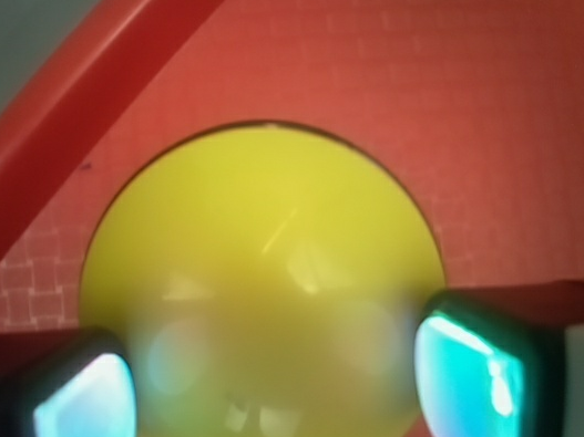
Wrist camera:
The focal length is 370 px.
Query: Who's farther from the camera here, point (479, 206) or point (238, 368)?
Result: point (479, 206)
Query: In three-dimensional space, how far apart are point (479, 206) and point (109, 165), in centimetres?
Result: 10.7 cm
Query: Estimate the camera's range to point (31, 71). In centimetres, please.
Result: 10.1 cm
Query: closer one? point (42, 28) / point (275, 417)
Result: point (275, 417)
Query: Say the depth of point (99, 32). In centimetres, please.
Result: 8.4 cm
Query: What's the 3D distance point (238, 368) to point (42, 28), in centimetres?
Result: 11.5 cm
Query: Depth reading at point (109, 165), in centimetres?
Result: 9.9 cm
